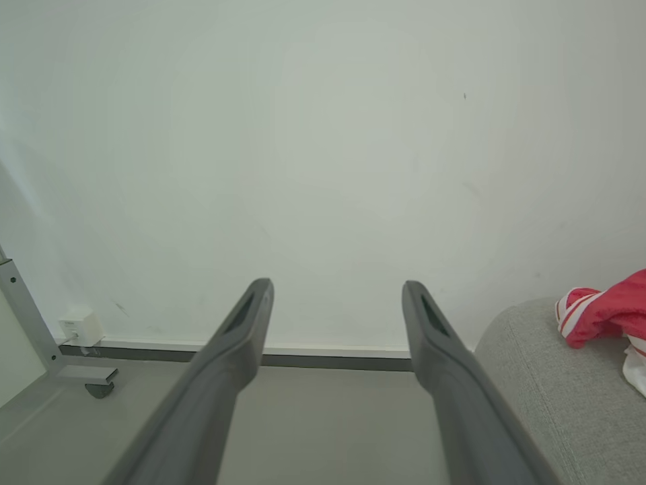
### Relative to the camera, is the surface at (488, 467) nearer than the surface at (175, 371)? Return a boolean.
True

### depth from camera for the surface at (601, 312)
The distance between the lens and the surface at (601, 312) is 274 millimeters.

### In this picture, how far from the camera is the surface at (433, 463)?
Measured from the camera, the surface at (433, 463) is 546 millimeters away.

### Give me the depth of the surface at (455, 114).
The surface at (455, 114) is at a depth of 556 millimeters.

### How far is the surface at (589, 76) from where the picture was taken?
As far as I can tell, the surface at (589, 76) is 490 millimeters from the camera.

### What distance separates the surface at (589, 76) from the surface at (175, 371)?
Measured in 3D, the distance from the surface at (589, 76) to the surface at (175, 371) is 1090 millimeters.

